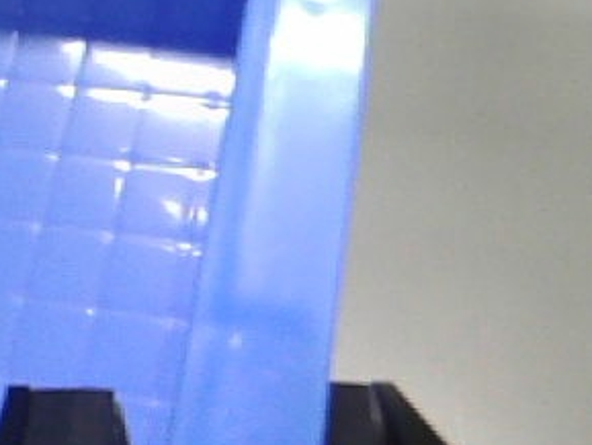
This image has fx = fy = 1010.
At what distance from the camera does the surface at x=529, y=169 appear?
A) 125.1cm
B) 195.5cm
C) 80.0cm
A
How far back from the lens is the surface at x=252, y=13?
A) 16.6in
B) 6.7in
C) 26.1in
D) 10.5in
B
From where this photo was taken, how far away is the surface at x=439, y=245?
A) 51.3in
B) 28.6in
A
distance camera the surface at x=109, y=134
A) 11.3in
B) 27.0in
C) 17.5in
A
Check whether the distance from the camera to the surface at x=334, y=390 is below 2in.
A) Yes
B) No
B
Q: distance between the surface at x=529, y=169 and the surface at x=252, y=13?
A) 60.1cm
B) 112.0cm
B
